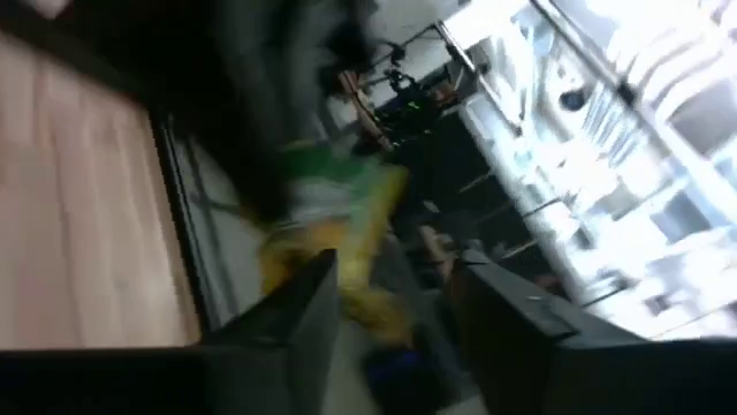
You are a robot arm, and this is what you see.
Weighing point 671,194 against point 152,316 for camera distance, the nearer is point 152,316.
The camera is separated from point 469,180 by 438 centimetres.
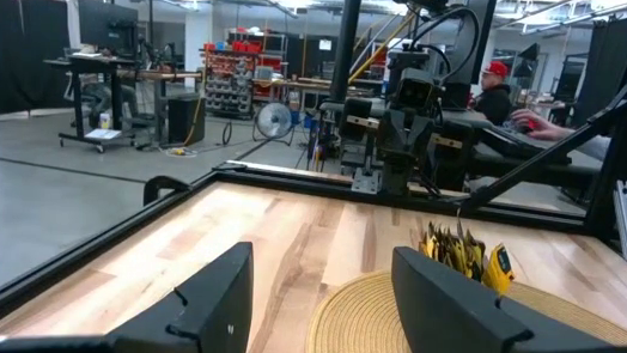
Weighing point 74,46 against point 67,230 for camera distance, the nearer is point 67,230.
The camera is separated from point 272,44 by 426 centimetres.
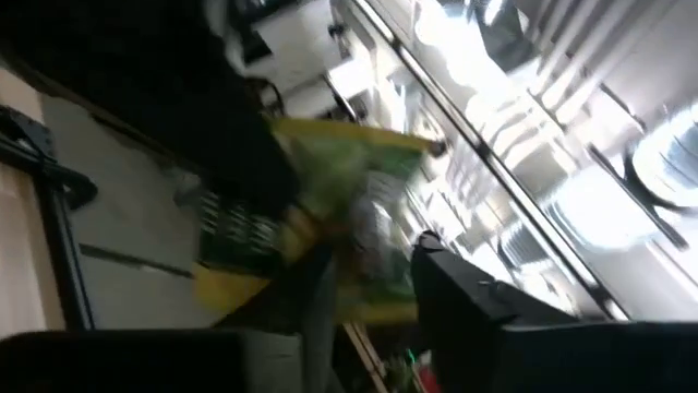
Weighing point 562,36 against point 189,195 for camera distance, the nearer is point 562,36.
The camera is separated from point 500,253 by 359 centimetres.
